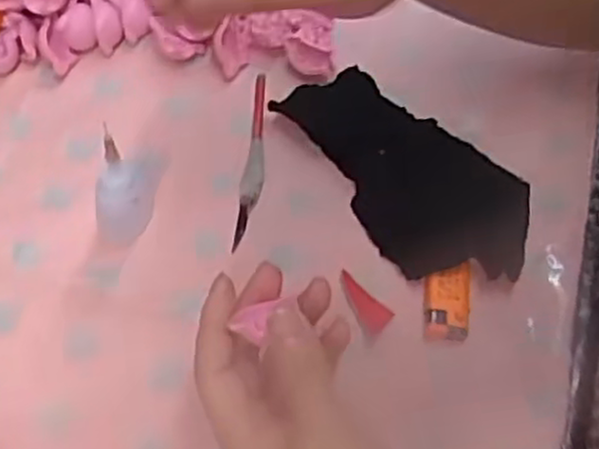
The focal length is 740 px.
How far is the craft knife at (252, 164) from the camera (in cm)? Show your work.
Edges: (262, 73), (234, 253)
Physical size across the view ≈ 10.8 cm
Size in the image = √((262 − 234)² + (253 − 73)²) = 182 px
Distance from the camera = focal length × physical size ÷ size in the image = 740 × 10.8 ÷ 182 = 43.9 cm
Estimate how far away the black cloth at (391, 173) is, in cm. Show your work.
Edges: (269, 101), (521, 273)
Physical size across the view ≈ 18.0 cm
Size in the image = √((521 − 269)² + (273 − 101)²) = 305 px
Distance from the camera = focal length × physical size ÷ size in the image = 740 × 18.0 ÷ 305 = 43.7 cm
